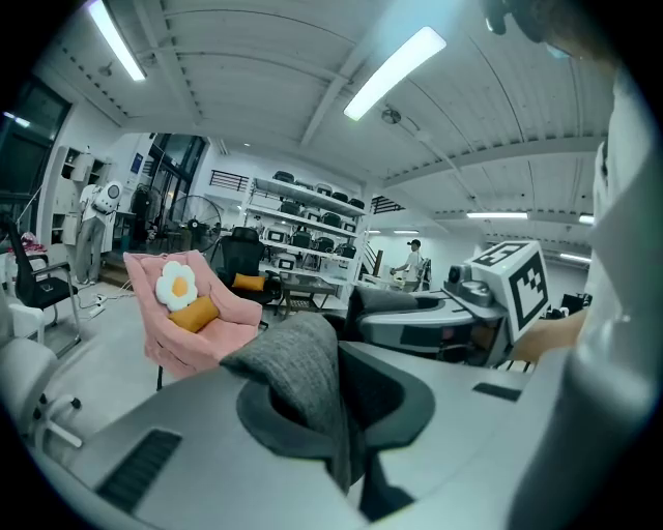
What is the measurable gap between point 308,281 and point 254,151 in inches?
310.76

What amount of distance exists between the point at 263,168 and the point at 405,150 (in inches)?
293.93

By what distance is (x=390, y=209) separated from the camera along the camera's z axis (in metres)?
5.775

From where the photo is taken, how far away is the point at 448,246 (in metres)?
4.497

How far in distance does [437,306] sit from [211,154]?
31.282ft

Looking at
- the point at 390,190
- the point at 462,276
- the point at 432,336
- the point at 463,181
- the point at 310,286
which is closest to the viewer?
the point at 432,336

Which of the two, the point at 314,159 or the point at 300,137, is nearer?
the point at 300,137

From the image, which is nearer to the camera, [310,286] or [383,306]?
[383,306]

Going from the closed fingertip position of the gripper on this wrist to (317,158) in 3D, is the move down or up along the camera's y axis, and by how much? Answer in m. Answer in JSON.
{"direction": "up", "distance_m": 2.001}

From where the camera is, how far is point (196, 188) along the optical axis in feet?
17.094

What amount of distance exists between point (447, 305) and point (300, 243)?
2.347m

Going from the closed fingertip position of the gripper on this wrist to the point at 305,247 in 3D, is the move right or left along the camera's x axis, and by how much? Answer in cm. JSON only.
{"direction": "left", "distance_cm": 41.8}

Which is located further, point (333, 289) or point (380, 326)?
point (333, 289)

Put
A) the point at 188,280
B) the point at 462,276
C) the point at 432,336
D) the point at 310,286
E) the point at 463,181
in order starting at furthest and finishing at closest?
the point at 463,181
the point at 310,286
the point at 188,280
the point at 462,276
the point at 432,336

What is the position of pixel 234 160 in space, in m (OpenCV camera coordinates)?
(-5.032, -5.405, 6.519)

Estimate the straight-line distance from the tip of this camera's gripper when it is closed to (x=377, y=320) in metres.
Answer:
0.048

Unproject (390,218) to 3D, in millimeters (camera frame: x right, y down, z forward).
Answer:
(2309, -1783, 5795)

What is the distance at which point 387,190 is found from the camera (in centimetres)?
332.2

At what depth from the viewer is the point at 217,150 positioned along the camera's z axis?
578.2cm

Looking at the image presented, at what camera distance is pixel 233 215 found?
7.634 m

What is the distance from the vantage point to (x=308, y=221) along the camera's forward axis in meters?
2.226

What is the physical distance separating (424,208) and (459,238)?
1.726 metres

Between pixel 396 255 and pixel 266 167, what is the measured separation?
759.0 centimetres

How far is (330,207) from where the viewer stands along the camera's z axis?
2.686 metres

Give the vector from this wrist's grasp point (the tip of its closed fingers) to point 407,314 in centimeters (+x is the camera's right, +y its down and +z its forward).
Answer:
(6.7, -0.4, 3.1)

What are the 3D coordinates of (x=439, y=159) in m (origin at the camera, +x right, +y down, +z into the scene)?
(1.742, -1.679, 1.934)

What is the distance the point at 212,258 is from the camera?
9.818 feet
